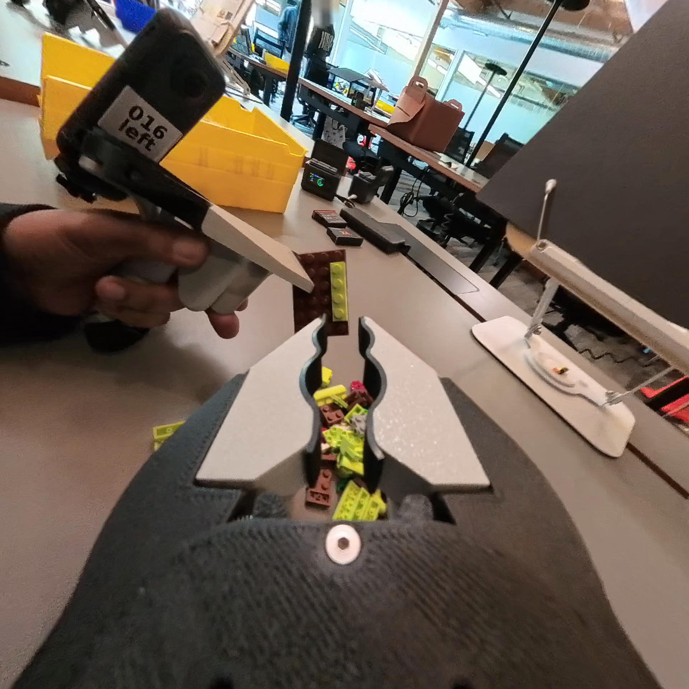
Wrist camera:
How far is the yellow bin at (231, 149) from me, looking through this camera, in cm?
37.3 centimeters
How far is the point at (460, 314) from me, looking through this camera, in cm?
46.0 centimeters
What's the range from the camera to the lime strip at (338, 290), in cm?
15.9 centimeters
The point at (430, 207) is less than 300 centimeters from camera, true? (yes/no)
yes
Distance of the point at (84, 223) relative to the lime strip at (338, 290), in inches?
5.7 inches
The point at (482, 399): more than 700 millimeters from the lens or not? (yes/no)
no
